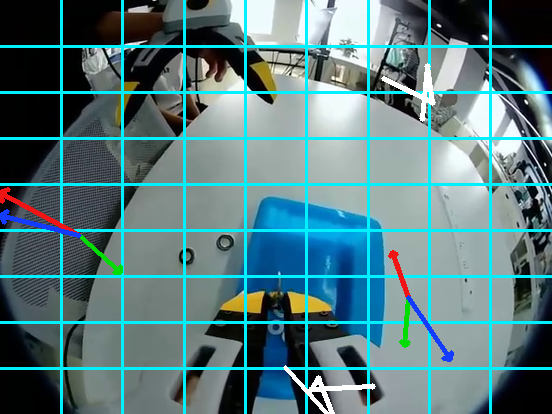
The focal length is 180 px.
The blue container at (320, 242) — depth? About 7.8 in
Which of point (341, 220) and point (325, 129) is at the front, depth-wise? Point (341, 220)
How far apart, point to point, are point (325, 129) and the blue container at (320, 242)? About 10.2 in
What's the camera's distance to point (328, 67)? About 67.1 in
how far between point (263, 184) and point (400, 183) About 10.0 in
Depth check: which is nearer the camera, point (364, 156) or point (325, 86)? Point (364, 156)
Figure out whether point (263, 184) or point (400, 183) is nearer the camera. Point (263, 184)
